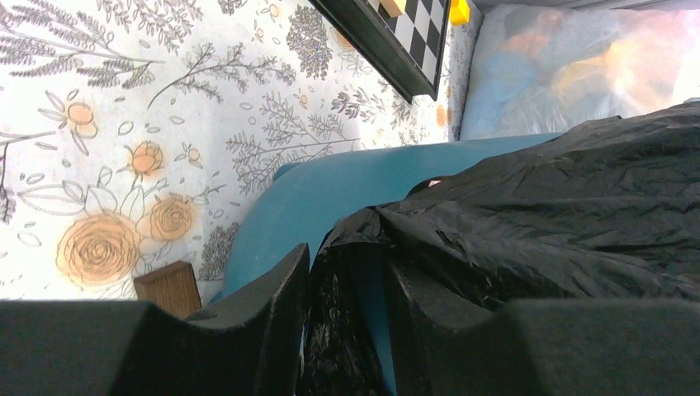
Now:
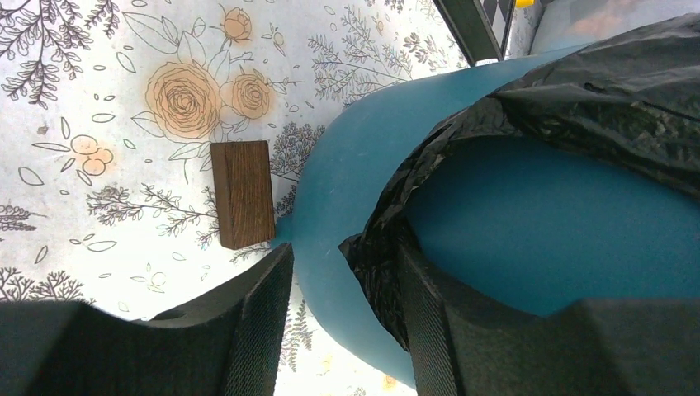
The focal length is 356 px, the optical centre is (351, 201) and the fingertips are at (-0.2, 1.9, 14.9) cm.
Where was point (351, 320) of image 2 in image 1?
out of view
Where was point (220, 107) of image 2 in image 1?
[139, 242]
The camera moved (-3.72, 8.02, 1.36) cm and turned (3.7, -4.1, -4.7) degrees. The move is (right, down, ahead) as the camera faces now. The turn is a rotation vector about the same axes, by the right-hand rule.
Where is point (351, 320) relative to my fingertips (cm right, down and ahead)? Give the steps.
In image 1: out of view, so can't triangulate
Depth ≈ 20.2 cm
Right of the camera = (x − centre x) × depth ÷ focal length = (351 − 351) × 20.2 ÷ 356 = 0.0 cm
Down from the camera = (y − centre y) × depth ÷ focal length = (320 − 201) × 20.2 ÷ 356 = 6.8 cm
From the fingertips = (right, down, depth) − fingertips = (0.0, 6.8, 20.2) − (-0.2, 1.9, 14.9) = (0.2, 4.9, 5.3) cm
Is that point where the fingertips would close? no
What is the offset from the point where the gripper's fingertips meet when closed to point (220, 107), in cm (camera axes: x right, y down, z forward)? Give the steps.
In image 1: (139, 242)
Lens distortion: small
With the camera's turn undone = (139, 242) rotated by (-3.7, 4.1, 4.7) degrees = (167, 247)
Shift in y = 247 − 107 = 140 px
Pixels from centre = 247 − 201 = 46 px
Depth = (focal length × move down − pixels from centre × move ahead) ÷ shift = (356 × 8.02 − 46 × 1.36) ÷ 140 = (2855.12 − 62.56) ÷ 140 = 2792.56 ÷ 140 = 19.9 cm
Right of the camera = (x − centre x) × depth ÷ focal length = (220 − 351) × 19.9 ÷ 356 = -7.3 cm
Down from the camera = (y − centre y) × depth ÷ focal length = (107 − 201) × 19.9 ÷ 356 = -5.3 cm
From the fingertips = (right, down, depth) − fingertips = (-7.3, -5.3, 19.9) − (-0.2, 1.9, 14.9) = (-7.1, -7.2, 5.0) cm
Is that point where the fingertips would close? no
